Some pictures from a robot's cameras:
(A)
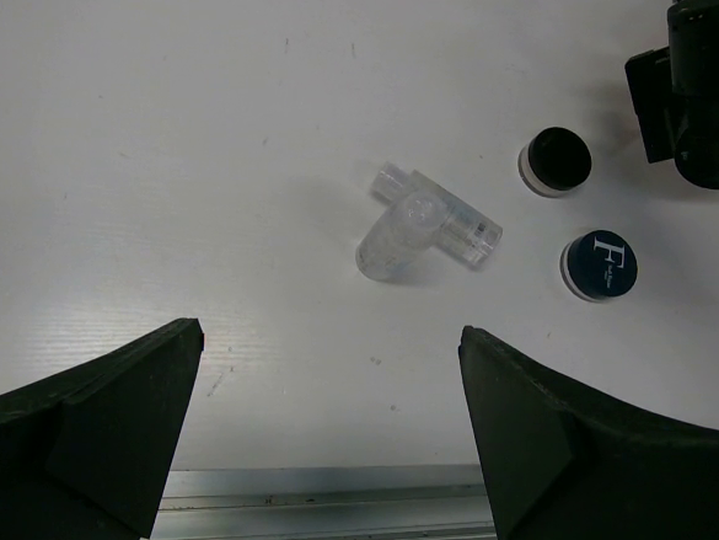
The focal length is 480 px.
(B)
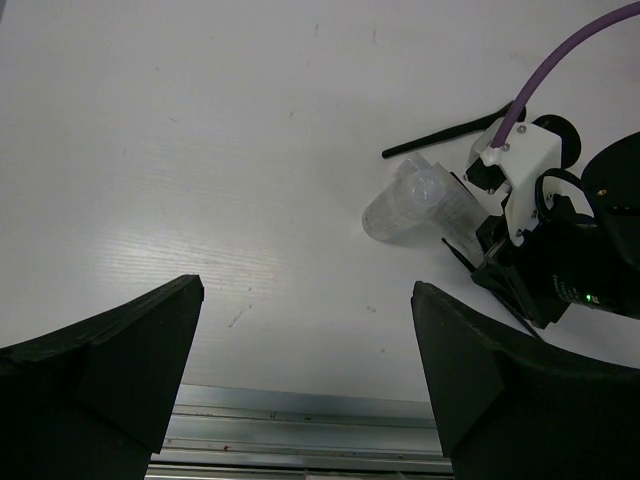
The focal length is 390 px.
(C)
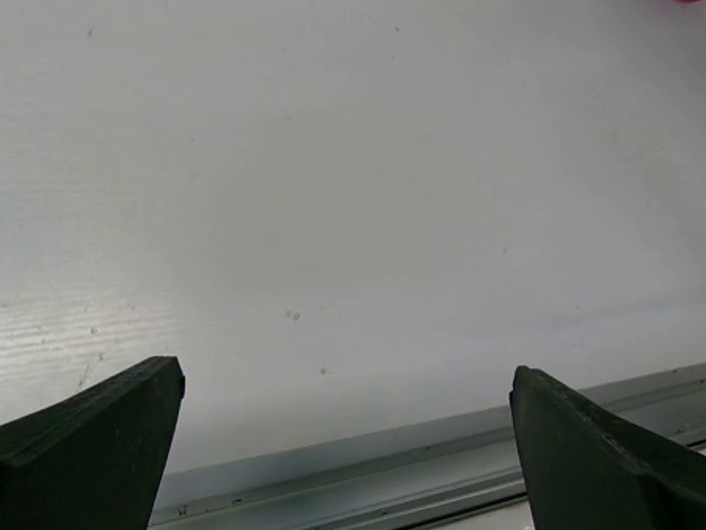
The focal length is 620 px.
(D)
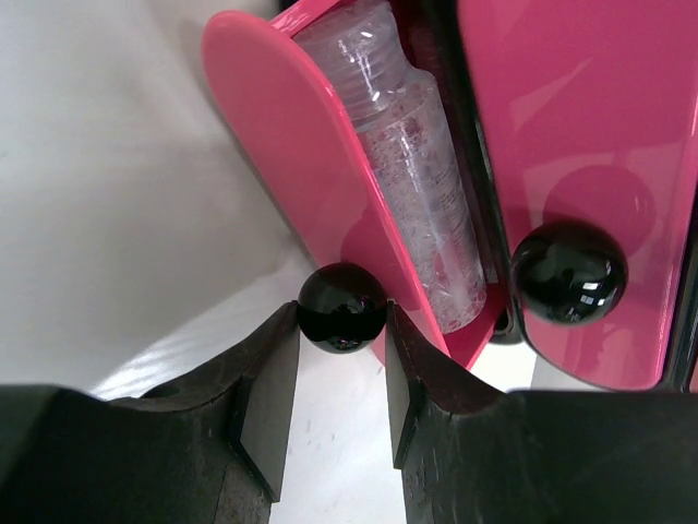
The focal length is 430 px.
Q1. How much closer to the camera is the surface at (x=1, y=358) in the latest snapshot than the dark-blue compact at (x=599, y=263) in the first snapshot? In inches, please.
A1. 13.0 in

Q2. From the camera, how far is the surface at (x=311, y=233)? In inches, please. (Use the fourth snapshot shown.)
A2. 5.9 in

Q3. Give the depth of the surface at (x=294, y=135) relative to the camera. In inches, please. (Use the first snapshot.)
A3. 16.8 in

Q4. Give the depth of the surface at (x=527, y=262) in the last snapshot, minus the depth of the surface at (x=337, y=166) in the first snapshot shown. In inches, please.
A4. -12.0 in

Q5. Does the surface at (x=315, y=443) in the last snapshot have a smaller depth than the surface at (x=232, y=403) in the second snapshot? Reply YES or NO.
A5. YES

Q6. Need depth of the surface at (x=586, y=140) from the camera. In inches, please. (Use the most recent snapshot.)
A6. 4.0 in

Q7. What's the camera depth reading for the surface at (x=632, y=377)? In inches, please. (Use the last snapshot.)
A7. 6.3 in

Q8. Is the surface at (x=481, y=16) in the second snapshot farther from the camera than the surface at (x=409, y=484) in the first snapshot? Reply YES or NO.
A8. YES

